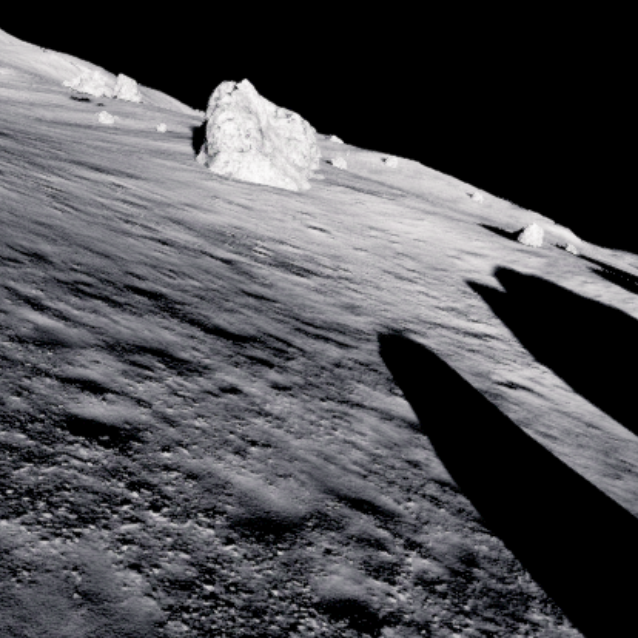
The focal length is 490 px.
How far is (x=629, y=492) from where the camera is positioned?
1181cm

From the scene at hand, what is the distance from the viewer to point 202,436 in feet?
21.1

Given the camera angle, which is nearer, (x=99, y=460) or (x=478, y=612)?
(x=99, y=460)

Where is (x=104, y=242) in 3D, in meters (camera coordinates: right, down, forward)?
(-5.94, -2.13, 13.20)

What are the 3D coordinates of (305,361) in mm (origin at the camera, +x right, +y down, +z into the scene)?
(-318, 914, 11275)

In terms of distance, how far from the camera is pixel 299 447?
24.2 feet

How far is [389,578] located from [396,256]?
24298mm

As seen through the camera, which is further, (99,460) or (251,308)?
(251,308)

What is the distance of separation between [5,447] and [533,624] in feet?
18.9

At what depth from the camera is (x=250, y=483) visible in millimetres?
5959

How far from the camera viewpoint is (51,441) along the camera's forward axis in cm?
502

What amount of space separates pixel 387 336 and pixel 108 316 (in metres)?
9.69

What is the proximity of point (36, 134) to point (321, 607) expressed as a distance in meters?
35.0

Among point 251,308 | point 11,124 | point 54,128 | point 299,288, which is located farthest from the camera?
point 54,128

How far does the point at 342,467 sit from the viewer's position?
7382 millimetres

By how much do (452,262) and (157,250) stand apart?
69.4ft

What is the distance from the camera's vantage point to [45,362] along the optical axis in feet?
21.0

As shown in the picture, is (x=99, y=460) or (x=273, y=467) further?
(x=273, y=467)

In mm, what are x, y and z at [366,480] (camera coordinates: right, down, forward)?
(655, 2271, 7340)

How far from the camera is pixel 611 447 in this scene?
47.8 feet

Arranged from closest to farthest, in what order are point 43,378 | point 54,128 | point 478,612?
point 478,612 → point 43,378 → point 54,128

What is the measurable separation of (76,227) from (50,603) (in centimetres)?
1212

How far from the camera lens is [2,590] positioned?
336cm
